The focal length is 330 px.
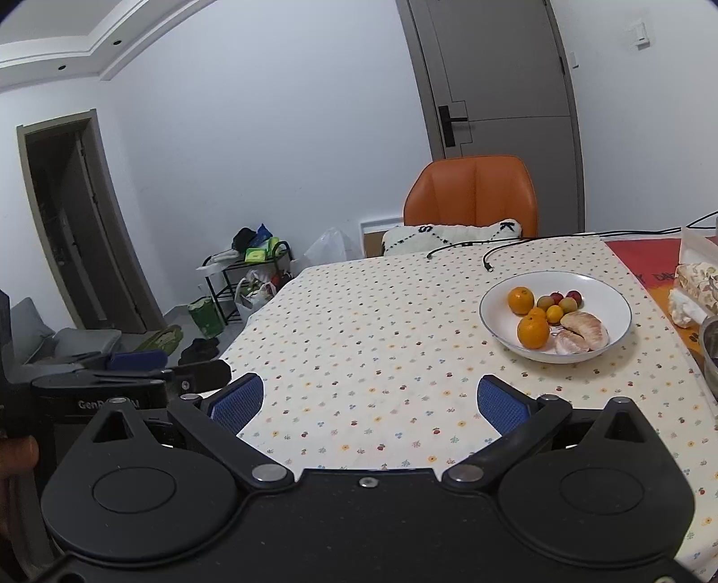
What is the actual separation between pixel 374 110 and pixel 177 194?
5.186ft

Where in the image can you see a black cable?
[488,265]

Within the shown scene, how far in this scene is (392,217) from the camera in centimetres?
195.3

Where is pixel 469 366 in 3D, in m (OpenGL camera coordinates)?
(0.118, -0.084, -0.381)

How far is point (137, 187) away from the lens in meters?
2.193

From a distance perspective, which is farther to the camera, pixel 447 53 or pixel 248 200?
pixel 248 200

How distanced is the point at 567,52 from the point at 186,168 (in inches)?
101.07

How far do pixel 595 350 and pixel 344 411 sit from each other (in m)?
0.281

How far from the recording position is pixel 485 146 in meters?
1.638

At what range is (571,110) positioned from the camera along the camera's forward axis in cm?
140.1

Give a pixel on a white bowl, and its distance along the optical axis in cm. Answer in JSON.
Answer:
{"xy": [603, 294], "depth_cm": 38.3}

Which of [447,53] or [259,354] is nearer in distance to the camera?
[259,354]

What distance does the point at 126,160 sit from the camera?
2.090 m

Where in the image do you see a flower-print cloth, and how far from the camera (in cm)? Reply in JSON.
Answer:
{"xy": [381, 337], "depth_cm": 48.2}

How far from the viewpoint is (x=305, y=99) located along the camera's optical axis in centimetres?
170.4

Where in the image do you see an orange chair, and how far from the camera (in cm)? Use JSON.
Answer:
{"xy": [471, 197], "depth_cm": 107.5}

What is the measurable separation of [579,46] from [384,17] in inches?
41.62

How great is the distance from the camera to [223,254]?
213.0 cm

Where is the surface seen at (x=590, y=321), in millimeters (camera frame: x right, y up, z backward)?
(268, -31, -343)

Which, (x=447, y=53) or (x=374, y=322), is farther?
(x=447, y=53)

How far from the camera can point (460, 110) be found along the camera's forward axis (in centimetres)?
157.0
